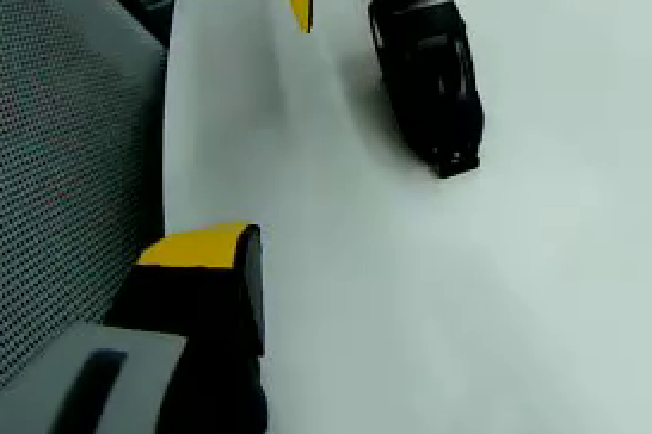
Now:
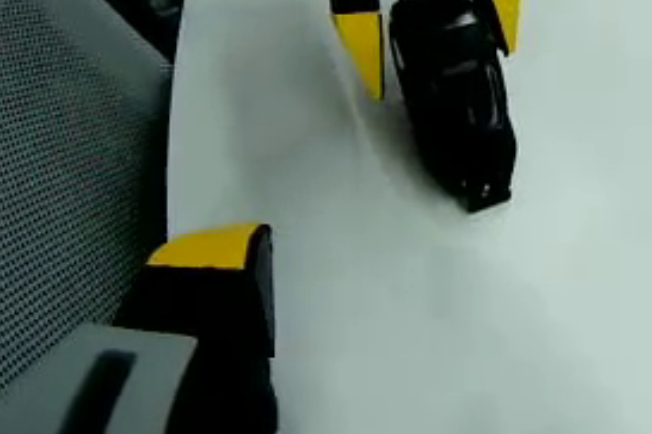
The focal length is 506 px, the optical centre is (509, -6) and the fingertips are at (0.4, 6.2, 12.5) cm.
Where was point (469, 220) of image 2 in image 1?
[442, 191]
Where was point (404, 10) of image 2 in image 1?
out of view
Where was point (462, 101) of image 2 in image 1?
[432, 71]
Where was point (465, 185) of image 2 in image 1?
[437, 152]
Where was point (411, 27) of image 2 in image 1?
[389, 7]
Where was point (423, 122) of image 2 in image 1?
[399, 94]
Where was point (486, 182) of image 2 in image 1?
[456, 150]
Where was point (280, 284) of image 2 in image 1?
[271, 283]
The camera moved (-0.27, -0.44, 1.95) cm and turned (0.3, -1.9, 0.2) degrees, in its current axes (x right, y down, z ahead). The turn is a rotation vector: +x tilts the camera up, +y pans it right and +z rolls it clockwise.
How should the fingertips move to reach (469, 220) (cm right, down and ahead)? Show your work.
In image 1: (442, 191)
Lens distortion: too large to triangulate
Estimated depth ≈ 23.6 cm
Right of the camera ≈ -2.0 cm
Down from the camera ≈ 11.4 cm
From the fingertips = (right, down, depth) − fingertips = (-2.0, 11.4, 23.6) − (0.4, 6.2, 12.5) = (-2.4, 5.2, 11.1) cm
Between the fingers? no
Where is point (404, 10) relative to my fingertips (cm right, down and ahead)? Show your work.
In image 1: out of view, so can't triangulate
Estimated depth ≈ 24.0 cm
Right of the camera = (x − centre x) × depth / focal length = (404 − 509) × 24.0 / 506 = -5.0 cm
Down from the camera = (y − centre y) × depth / focal length = (10 − (-6)) × 24.0 / 506 = 0.8 cm
From the fingertips = (right, down, depth) − fingertips = (-5.0, 0.8, 24.0) − (0.4, 6.2, 12.5) = (-5.4, -5.4, 11.5) cm
Between the fingers? no
